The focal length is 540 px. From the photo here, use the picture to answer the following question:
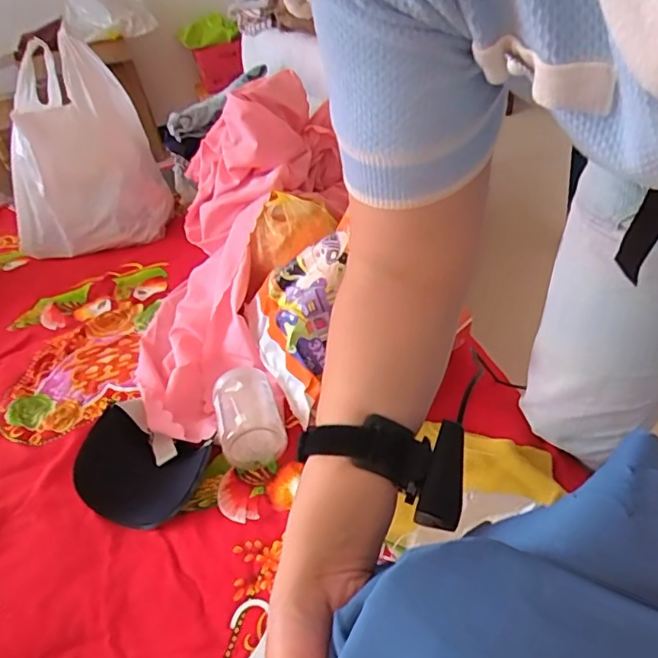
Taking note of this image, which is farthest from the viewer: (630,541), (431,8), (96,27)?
(96,27)

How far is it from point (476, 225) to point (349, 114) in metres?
0.120

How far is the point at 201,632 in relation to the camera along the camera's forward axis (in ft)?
1.847

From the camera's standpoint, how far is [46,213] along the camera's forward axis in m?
1.114

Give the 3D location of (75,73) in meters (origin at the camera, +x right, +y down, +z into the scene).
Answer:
(-0.481, -0.483, 1.037)

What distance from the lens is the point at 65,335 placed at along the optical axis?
98.4cm

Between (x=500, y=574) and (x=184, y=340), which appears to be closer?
(x=500, y=574)

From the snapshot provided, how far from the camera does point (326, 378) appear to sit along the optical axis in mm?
373

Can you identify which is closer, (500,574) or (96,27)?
(500,574)

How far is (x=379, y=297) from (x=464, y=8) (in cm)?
17.3

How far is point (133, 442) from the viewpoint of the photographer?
725 mm

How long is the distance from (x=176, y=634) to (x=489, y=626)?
42.9cm

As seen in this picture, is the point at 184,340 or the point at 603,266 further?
the point at 184,340

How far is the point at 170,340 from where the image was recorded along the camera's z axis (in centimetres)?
86.7

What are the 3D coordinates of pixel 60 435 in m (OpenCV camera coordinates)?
(-0.392, 0.156, 0.790)

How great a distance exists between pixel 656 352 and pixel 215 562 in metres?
0.525

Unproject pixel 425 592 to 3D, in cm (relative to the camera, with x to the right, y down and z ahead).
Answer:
(4.7, 12.9, 26.1)

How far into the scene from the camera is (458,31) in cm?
25.0

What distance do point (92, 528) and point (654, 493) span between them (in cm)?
63.8

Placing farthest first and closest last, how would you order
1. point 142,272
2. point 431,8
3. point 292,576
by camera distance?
point 142,272
point 292,576
point 431,8

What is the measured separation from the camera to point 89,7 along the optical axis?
2.174 metres

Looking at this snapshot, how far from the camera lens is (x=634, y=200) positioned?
0.459 meters

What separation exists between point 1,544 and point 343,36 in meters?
0.702
